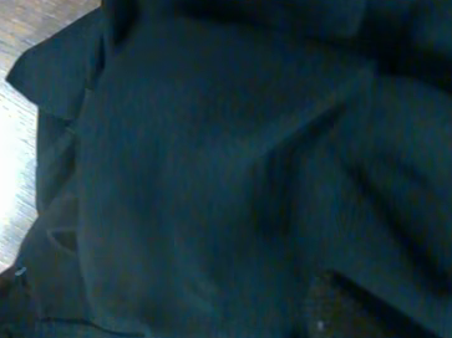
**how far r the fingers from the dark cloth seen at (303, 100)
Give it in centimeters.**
About 9.7 centimeters.

